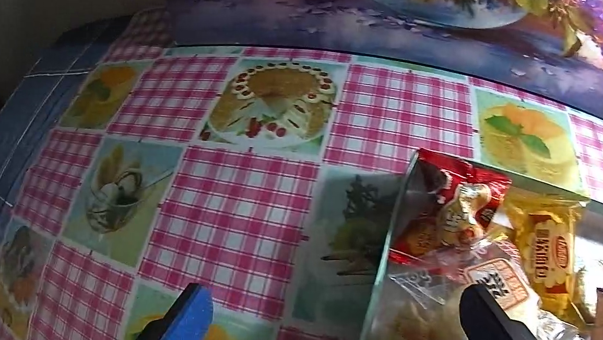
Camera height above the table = 0.213 m
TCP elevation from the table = 0.081 m
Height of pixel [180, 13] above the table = 0.043 m
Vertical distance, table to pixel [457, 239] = 0.035 m
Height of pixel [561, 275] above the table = 0.050 m
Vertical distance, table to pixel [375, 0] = 0.060 m
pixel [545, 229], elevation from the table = 0.048 m
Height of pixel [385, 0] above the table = 0.061 m
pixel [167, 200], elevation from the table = 0.000 m
